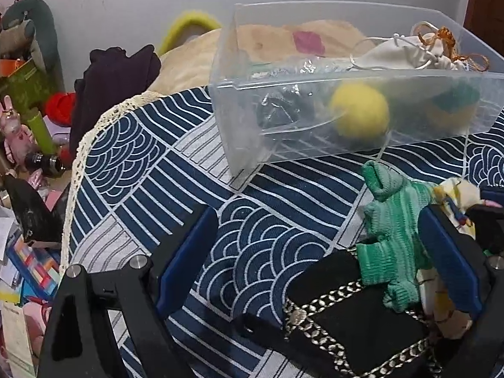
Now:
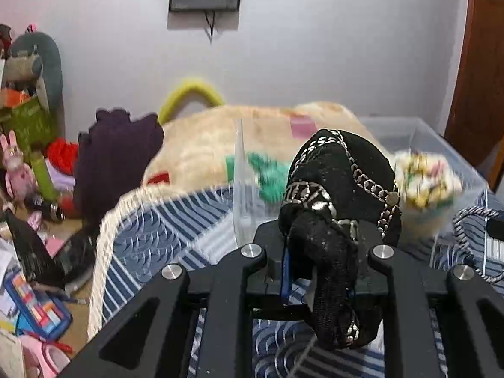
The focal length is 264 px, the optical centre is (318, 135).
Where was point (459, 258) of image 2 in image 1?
[495, 164]
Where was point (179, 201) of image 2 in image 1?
[162, 103]
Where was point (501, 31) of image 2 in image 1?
out of view
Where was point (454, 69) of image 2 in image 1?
out of view
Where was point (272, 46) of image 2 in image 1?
out of view
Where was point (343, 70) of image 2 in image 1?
out of view
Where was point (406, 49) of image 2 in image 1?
out of view
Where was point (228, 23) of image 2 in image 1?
out of view
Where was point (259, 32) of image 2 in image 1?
out of view
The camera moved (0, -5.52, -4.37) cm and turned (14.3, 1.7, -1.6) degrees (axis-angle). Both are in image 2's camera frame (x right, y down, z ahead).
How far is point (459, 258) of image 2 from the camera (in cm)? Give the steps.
Same point in image 1: (495, 164)
Lens distortion: too large to triangulate
Depth ≈ 23.8 cm
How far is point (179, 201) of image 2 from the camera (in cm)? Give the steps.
Same point in image 1: (162, 103)
Lens distortion: too large to triangulate
Depth ≈ 26.2 cm
